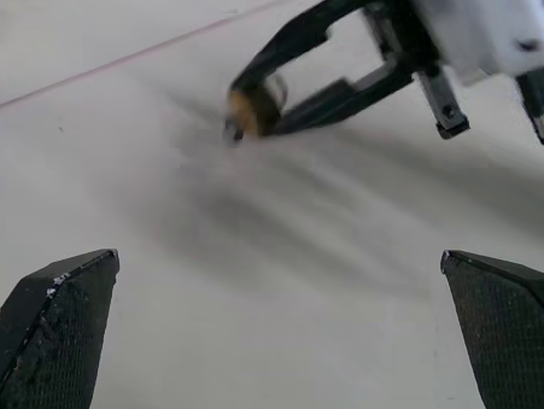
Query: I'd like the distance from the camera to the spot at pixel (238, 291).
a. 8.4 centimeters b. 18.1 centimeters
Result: b. 18.1 centimeters
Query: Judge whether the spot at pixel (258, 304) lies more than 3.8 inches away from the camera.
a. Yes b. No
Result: a. Yes
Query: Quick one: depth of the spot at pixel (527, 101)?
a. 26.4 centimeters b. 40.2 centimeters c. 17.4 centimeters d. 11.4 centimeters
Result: c. 17.4 centimeters
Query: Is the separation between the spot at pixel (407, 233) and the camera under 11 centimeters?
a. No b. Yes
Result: a. No
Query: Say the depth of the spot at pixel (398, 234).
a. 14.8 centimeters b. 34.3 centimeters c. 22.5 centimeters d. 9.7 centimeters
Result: c. 22.5 centimeters
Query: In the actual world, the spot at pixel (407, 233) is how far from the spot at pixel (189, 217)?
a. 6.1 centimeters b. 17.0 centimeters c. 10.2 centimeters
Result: c. 10.2 centimeters
